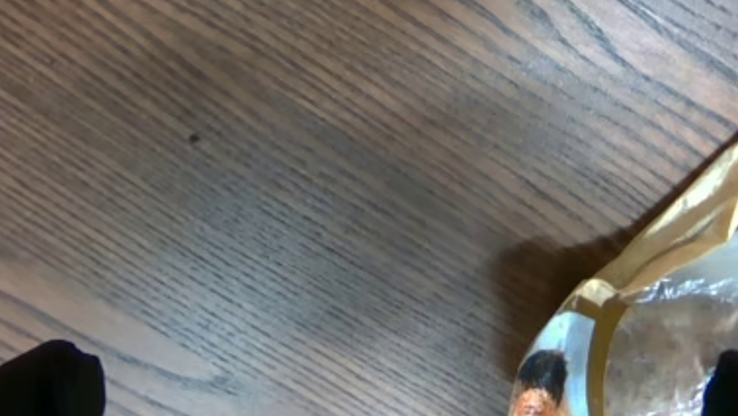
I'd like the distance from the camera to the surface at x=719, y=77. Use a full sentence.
In this image, the depth of the surface at x=719, y=77 is roughly 6.7 inches.
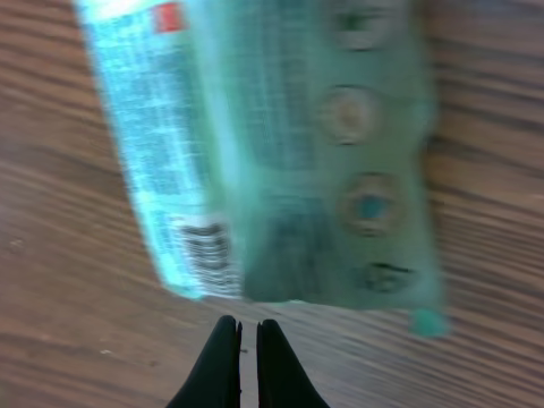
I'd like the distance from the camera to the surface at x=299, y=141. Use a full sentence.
In this image, the depth of the surface at x=299, y=141 is roughly 3.2 inches.
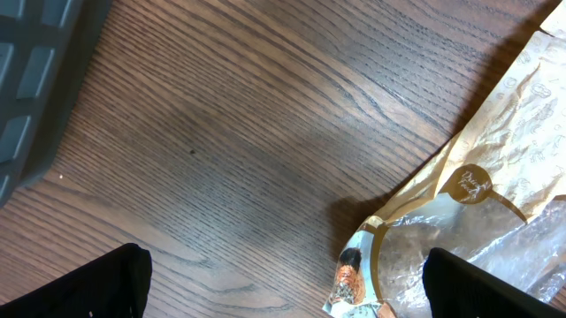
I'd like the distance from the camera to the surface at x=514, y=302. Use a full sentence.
In this image, the depth of the surface at x=514, y=302 is roughly 2.4 inches.
